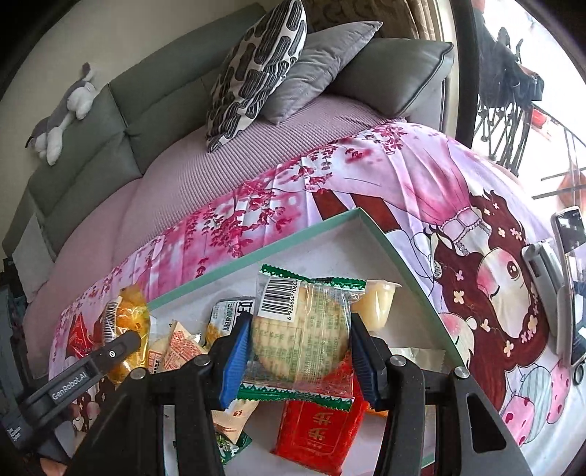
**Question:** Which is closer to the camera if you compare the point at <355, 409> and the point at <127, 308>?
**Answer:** point at <355, 409>

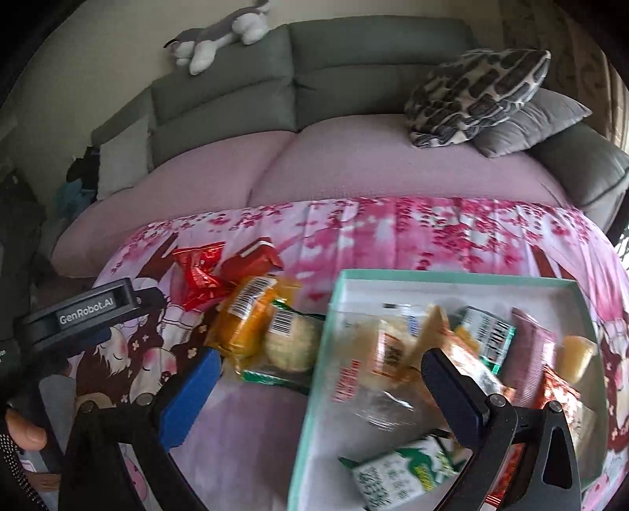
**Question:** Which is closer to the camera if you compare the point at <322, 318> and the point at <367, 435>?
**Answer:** point at <367, 435>

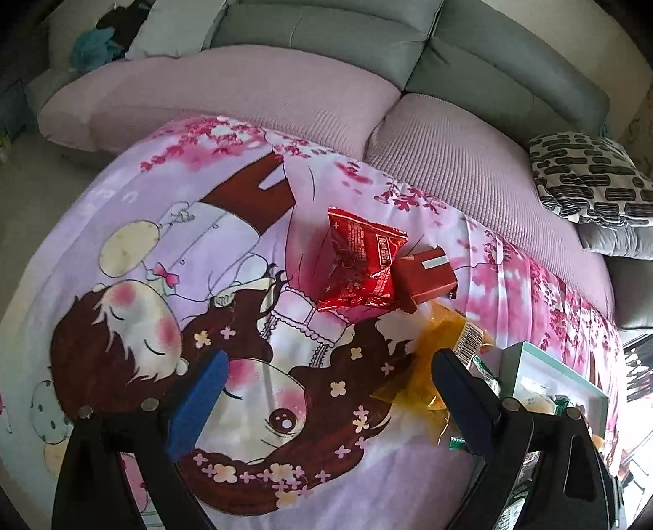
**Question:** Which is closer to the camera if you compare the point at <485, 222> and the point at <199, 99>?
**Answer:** point at <485, 222>

